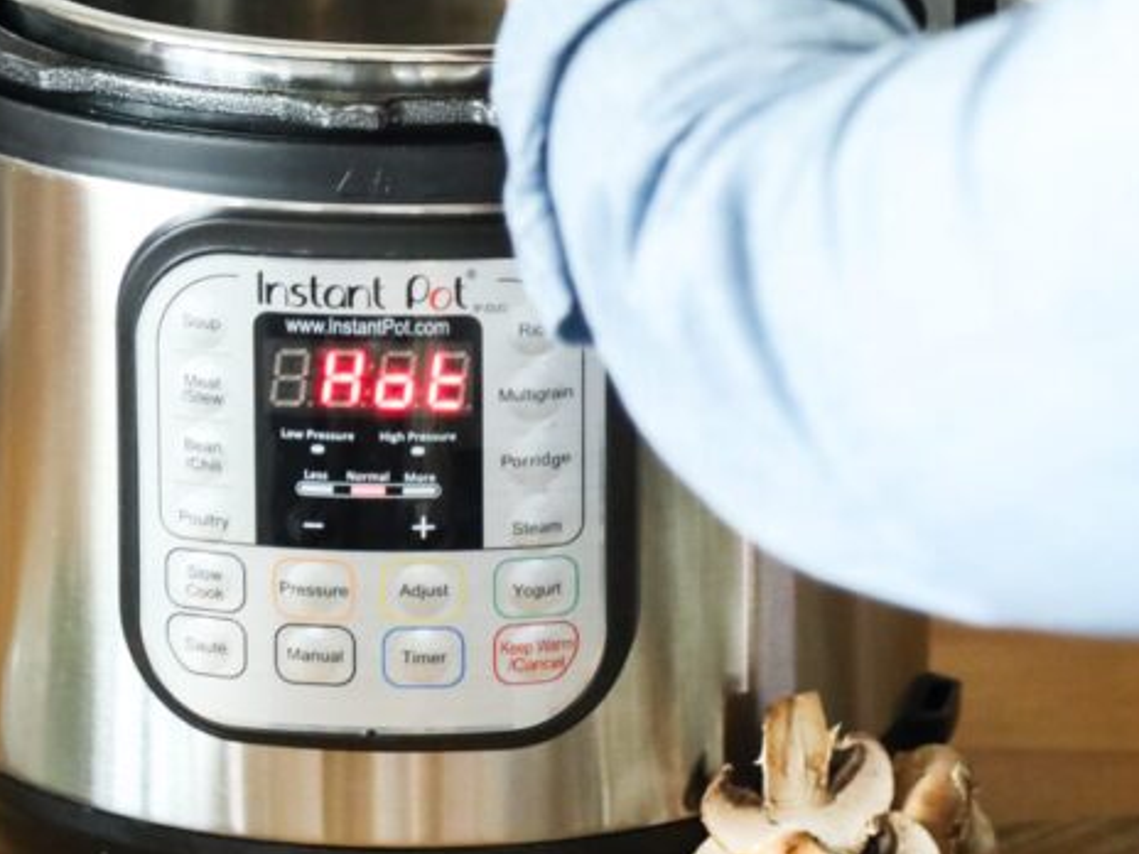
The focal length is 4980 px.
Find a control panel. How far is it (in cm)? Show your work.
Pixel: (362, 494)
Edge pixels: (136, 268), (573, 710)
Size in pixels = √((573 - 136)² + (710 - 268)²) = 622 px
Real size ≈ 15.8 cm
Distance from the camera = focal length × real size / size in pixels = 4980 × 15.8 / 622 = 126.5 cm
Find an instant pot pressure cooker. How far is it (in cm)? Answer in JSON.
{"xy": [293, 438], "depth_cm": 126.4}
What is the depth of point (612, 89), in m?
1.003
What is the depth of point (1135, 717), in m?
1.496
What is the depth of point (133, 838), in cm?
130.0
